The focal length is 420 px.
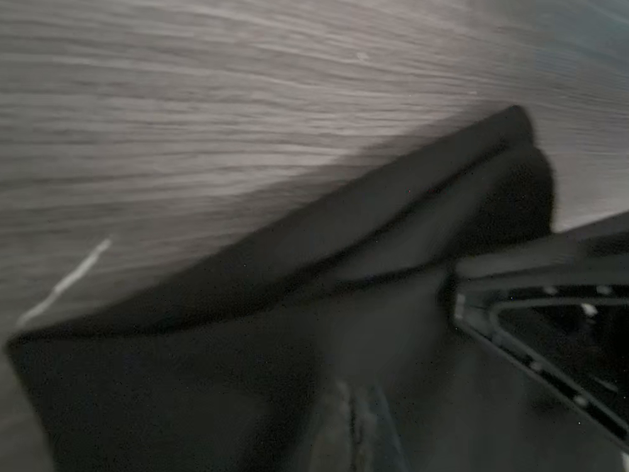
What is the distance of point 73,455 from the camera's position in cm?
10.4

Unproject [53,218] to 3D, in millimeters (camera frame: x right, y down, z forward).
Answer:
(-59, -5, 101)

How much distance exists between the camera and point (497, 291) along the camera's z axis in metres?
0.140

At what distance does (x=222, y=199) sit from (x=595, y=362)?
131 millimetres

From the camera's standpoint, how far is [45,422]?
10.1 cm

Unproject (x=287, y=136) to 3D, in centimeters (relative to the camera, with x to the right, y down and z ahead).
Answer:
(-0.8, -3.0, 13.0)

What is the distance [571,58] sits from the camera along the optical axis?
23.7cm

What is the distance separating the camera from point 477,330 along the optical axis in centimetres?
14.5

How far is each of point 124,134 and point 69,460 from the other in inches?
2.73

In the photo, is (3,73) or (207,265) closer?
(3,73)

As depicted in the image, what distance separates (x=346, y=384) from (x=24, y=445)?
0.079m

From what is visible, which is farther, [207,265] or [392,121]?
[392,121]

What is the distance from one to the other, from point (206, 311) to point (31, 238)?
0.142 feet

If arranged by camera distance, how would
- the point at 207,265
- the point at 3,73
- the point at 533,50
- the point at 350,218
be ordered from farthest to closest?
the point at 533,50 > the point at 350,218 > the point at 207,265 > the point at 3,73

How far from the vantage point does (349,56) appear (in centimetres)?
14.2

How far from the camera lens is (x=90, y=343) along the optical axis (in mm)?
104

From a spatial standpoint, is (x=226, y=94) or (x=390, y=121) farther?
(x=390, y=121)

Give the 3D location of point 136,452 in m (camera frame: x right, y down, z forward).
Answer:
(-0.041, 0.047, 0.110)

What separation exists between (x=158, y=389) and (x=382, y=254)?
7.4 centimetres

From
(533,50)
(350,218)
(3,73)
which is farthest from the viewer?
(533,50)

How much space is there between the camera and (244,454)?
123 millimetres

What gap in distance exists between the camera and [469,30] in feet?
0.586
